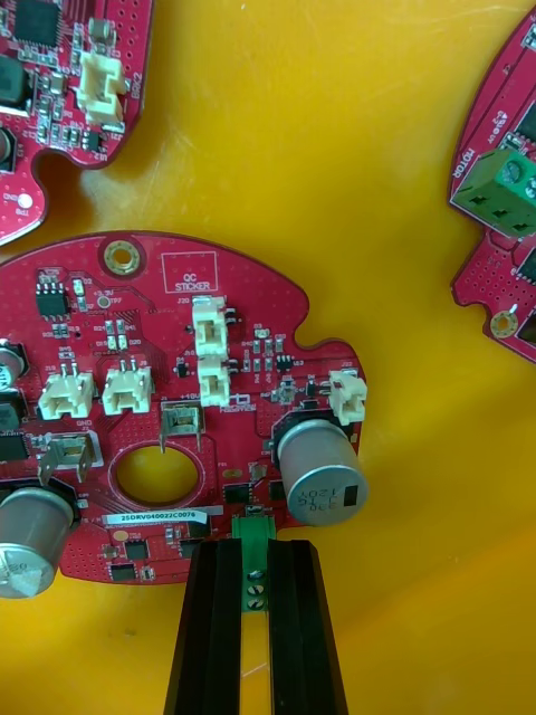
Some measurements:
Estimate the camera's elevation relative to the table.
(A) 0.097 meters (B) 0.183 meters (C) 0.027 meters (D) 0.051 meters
A
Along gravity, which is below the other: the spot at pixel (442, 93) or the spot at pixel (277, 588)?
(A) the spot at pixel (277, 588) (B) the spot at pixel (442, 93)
B
